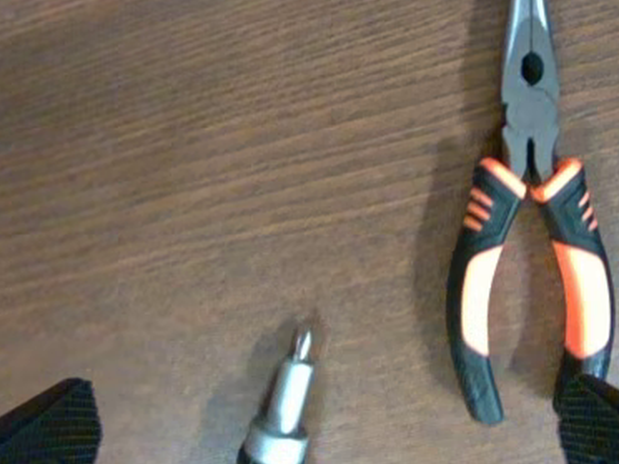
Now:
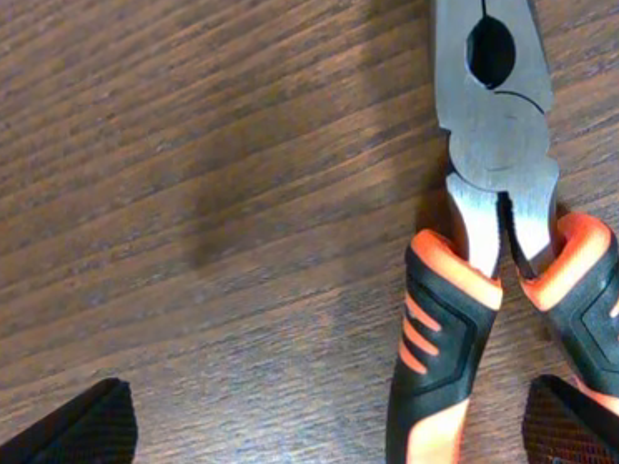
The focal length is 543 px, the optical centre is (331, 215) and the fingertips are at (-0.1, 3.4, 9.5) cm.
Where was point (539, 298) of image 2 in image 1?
[544, 193]
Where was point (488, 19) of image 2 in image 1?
[532, 52]
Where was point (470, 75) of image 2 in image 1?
[520, 77]
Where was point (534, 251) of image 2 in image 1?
[543, 170]
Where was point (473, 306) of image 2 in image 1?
[510, 194]
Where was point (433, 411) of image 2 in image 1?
[484, 249]
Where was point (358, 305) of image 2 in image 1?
[439, 203]
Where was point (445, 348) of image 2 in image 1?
[494, 214]
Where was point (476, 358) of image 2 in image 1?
[508, 224]
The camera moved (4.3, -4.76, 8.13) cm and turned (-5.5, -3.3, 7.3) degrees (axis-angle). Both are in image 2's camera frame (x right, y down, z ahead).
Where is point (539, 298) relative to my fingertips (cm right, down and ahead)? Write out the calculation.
In image 1: (544, 193)
Lens distortion: small
With the camera's turn undone = (544, 193) rotated by (5.5, 3.3, -7.3) degrees = (575, 109)
Shift in y = 109 - 298 = -189 px
Pixels from centre = 109 - 215 = -106 px
Depth = (focal length · move down - pixels from centre · move ahead) / shift = (543 · (-4.76) - (-106) · 8.13) / (-189) = (-2584.68 - (-861.78)) / (-189) = -1722.9 / (-189) = 9.1 cm
Right of the camera = (x - centre x) · depth / focal length = (539 - 331) · 9.1 / 543 = 3.5 cm
Down from the camera = (y - centre y) · depth / focal length = (298 - 215) · 9.1 / 543 = 1.4 cm
Offset = (right, down, depth) - fingertips = (3.5, 1.4, 9.1) - (-0.1, 3.4, 9.5) = (3.6, -2.0, -0.4) cm
Between the fingers? no
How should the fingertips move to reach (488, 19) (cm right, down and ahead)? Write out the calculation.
In image 1: (532, 52)
Lens distortion: small
With the camera's turn undone = (532, 52) rotated by (5.5, 3.3, -7.3) degrees = (549, -39)
Shift in x = 549 - 488 = 61 px
Pixels from centre = 549 - 331 = 218 px
Depth = (focal length · move right - pixels from centre · move ahead) / shift = (543 · 4.3 - 218 · 8.13) / 61 = (2334.9 - 1772.34) / 61 = 562.56 / 61 = 9.2 cm
Right of the camera = (x - centre x) · depth / focal length = (488 - 331) · 9.2 / 543 = 2.7 cm
Down from the camera = (y - centre y) · depth / focal length = (19 - 215) · 9.2 / 543 = -3.3 cm
Offset = (right, down, depth) - fingertips = (2.7, -3.3, 9.2) - (-0.1, 3.4, 9.5) = (2.8, -6.7, -0.3) cm
Between the fingers? no
